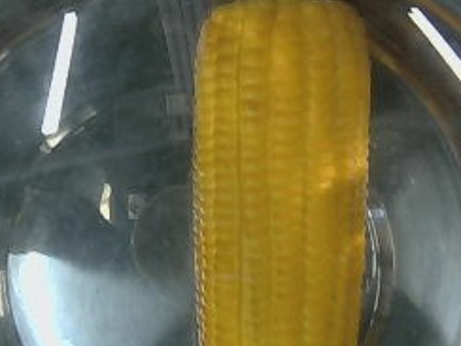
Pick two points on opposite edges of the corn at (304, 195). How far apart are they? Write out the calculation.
True size ≈ 4.8 cm
Endpoints: (195, 191), (365, 198)
Apparent size = sqrt((365 - 195)^2 + (198 - 191)^2) = 170 px
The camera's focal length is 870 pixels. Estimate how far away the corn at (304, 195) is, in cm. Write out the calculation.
Depth = focal length * true size / apparent size = 870 * 4.8 / 170 = 24.6 cm
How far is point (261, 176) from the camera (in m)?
0.237
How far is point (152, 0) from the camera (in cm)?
24.2
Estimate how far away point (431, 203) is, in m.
0.257
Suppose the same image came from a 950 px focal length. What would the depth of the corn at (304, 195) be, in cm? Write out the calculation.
Depth = focal length * true size / apparent size = 950 * 4.8 / 170 = 26.8 cm
